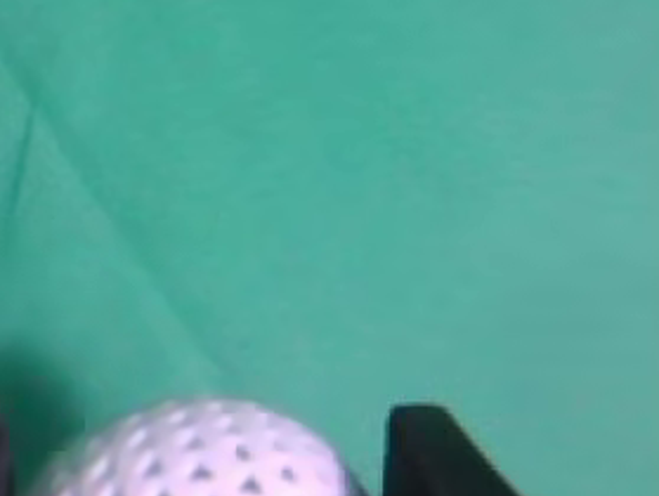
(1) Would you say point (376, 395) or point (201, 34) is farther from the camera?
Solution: point (201, 34)
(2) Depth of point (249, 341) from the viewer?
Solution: 225 millimeters
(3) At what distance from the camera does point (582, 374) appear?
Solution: 218 millimeters
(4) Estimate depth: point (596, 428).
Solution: 213 millimeters
